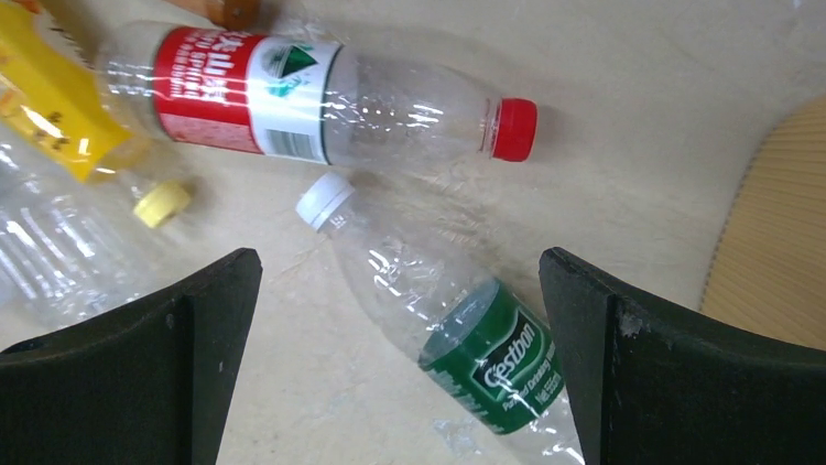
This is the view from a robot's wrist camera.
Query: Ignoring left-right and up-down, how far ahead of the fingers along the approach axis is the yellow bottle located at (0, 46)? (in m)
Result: Looks like 0.138m.
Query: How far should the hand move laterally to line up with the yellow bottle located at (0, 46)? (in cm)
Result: Maybe 20.9cm left.
